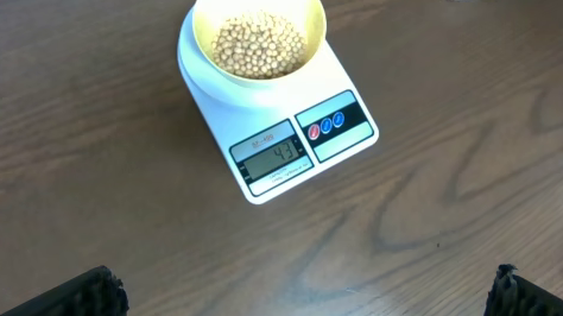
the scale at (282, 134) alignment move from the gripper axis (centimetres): 3 left; 7 down
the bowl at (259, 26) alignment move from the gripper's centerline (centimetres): 5 left; 2 up
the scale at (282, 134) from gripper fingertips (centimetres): 29
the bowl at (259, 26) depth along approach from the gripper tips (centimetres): 33
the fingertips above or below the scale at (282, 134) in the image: below
